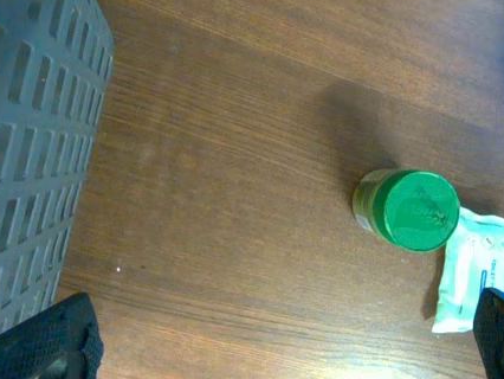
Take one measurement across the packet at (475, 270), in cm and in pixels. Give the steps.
Actual span: about 12.9 cm
Opposite edges: (451, 331), (498, 216)
Span in the image = sqrt((498 - 451)^2 + (331 - 216)^2) = 124 px
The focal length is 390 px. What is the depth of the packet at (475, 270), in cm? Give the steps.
Depth = focal length * actual span / span in the image = 390 * 12.9 / 124 = 40.6 cm
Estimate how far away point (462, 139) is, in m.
0.405
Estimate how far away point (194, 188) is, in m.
0.365
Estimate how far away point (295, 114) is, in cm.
37.8
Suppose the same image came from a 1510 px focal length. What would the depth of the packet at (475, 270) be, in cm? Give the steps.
Depth = focal length * actual span / span in the image = 1510 * 12.9 / 124 = 157.1 cm
